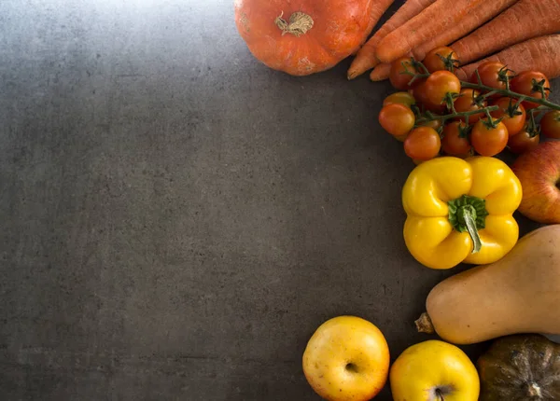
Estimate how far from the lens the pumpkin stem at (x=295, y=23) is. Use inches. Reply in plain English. Looking through the camera, the pumpkin stem at (x=295, y=23) is about 19.8 inches away.
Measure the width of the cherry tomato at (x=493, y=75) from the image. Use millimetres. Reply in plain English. The true width of the cherry tomato at (x=493, y=75) is 31 millimetres.
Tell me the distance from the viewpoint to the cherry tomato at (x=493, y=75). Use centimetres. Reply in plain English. The camera sees the cherry tomato at (x=493, y=75) at a depth of 50.9 centimetres.
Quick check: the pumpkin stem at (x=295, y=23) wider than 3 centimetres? no
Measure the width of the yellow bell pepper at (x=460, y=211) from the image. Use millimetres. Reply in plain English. The yellow bell pepper at (x=460, y=211) is approximately 87 millimetres in width.
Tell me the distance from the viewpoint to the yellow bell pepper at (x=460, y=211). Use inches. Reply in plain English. The yellow bell pepper at (x=460, y=211) has a depth from the camera of 19.3 inches.
